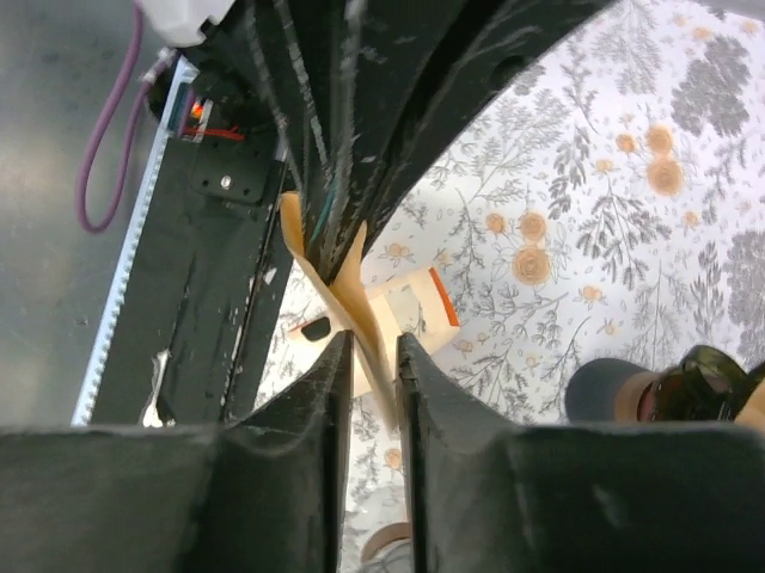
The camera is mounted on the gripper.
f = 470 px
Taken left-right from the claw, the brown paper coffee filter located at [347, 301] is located 0.8 cm to the left.
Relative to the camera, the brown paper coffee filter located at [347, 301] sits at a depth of 14.1 cm.
